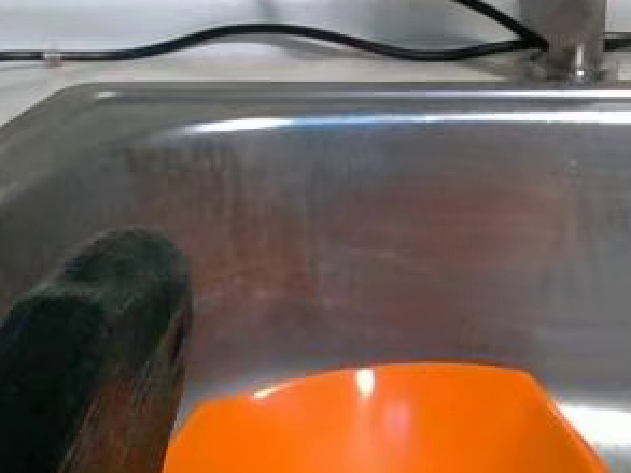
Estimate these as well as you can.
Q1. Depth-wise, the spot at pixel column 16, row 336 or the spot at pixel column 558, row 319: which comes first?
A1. The spot at pixel column 16, row 336.

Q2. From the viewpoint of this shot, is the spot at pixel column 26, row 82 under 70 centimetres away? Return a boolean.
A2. True

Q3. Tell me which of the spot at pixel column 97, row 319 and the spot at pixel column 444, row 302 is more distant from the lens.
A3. The spot at pixel column 444, row 302.

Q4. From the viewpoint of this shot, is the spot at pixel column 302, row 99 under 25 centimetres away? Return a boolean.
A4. False

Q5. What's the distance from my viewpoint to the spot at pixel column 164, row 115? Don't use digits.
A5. Forty-two centimetres.

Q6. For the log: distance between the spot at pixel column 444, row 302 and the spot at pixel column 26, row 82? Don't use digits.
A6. Twenty-six centimetres.

